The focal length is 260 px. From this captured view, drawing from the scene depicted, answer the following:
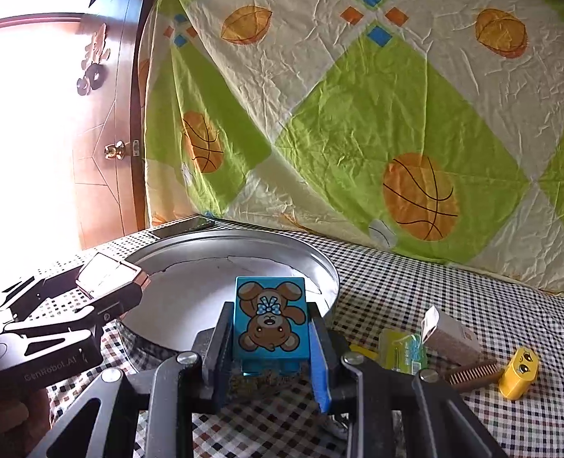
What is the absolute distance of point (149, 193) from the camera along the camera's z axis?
2.269ft

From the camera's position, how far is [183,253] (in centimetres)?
37.8

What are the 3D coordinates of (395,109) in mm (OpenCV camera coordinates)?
(203, -214, 388)

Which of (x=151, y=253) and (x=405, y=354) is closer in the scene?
(x=405, y=354)

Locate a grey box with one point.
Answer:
(450,333)

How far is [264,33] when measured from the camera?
1.452 feet

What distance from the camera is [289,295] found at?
108 millimetres

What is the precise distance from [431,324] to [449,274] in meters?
0.257

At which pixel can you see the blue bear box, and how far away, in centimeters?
(270,319), 10.0 centimeters

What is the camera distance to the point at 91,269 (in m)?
0.171

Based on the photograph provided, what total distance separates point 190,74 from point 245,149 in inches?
10.68

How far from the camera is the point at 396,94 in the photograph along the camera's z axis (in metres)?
0.378

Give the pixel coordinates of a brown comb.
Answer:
(473,373)

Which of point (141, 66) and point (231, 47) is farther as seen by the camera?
point (141, 66)

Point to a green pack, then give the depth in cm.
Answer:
[403, 350], 20.8 cm

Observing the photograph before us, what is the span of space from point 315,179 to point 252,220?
184 mm

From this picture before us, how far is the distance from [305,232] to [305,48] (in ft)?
1.322

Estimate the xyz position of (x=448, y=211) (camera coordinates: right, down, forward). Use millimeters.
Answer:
(303, -36, 394)

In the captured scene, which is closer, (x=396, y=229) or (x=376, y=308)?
(x=376, y=308)

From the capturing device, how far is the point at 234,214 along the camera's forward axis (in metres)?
0.612

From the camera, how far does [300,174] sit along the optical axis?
20.78 inches

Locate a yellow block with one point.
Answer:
(519, 371)
